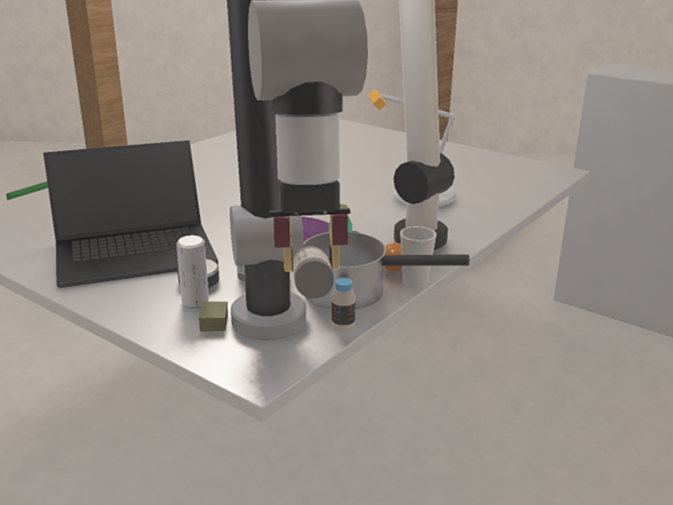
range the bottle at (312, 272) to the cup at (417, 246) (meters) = 0.64
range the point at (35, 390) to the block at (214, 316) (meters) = 1.20
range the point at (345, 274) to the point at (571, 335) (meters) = 1.46
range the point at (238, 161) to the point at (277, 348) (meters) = 0.34
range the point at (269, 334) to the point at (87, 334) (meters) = 1.46
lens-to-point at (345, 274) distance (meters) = 1.40
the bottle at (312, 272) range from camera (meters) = 0.86
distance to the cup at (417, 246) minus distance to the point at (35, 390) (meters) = -0.80
